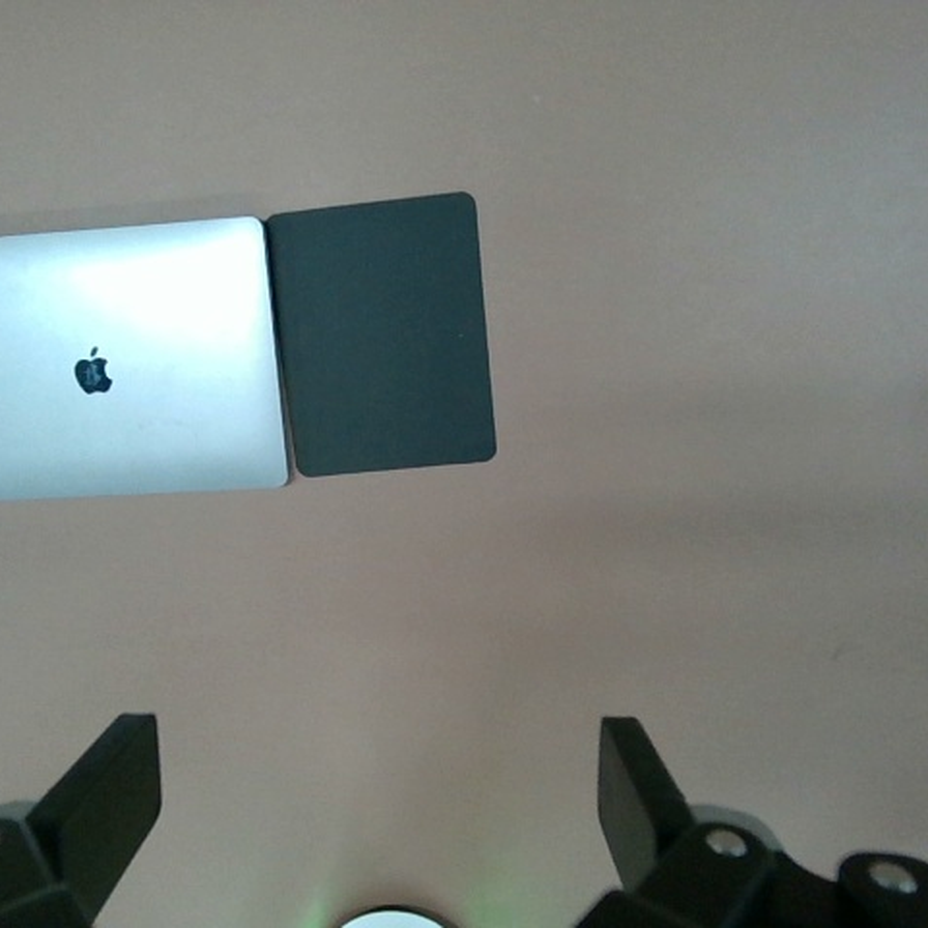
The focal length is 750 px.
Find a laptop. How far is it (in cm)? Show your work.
Position in the image: (99, 362)
Edges: (79, 230), (100, 494)
Size in pixels = √((100 − 79)² + (494 − 230)²) = 265 px
Actual size ≈ 21.1 cm
Distance from the camera = focal length × actual size / size in pixels = 750 × 21.1 / 265 = 59.7 cm
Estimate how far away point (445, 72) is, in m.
0.548
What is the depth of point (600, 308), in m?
0.578
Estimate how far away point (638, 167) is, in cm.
55.5
